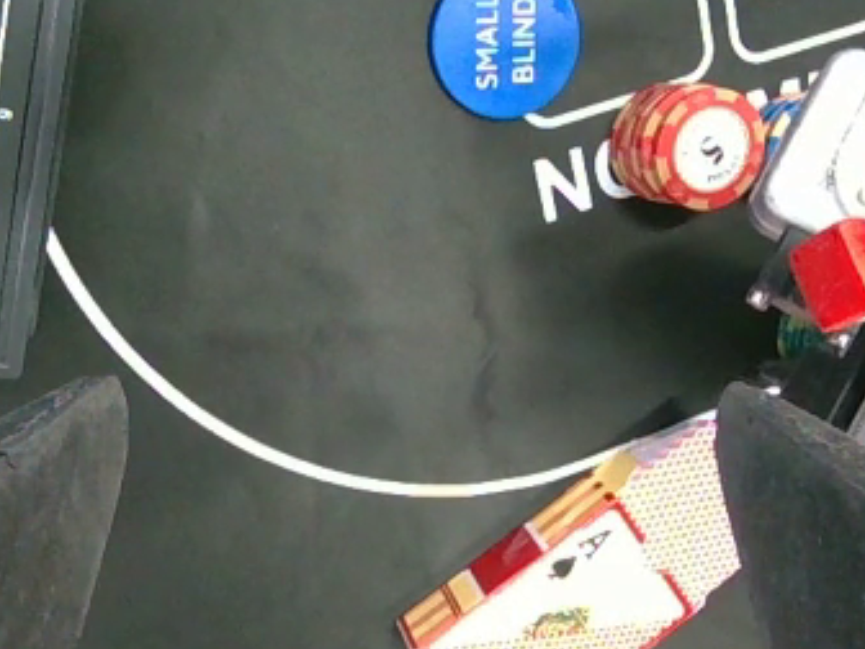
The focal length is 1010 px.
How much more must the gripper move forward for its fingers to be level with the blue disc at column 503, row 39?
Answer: Approx. 0.18m.
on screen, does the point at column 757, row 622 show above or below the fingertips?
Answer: Below.
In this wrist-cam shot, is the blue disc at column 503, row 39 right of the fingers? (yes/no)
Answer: Yes.
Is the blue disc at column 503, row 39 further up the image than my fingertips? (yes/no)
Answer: Yes.
